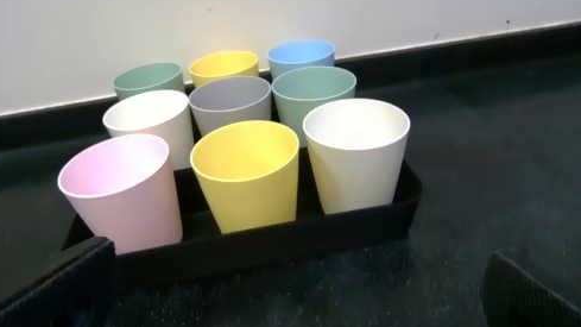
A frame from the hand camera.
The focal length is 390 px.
(1) How far from the tray located at (384,220) is the cream cup located at (357,153)?
Solution: 6.0 cm
(2) Can I get the width of the cream cup?
Solution: 7.0 cm
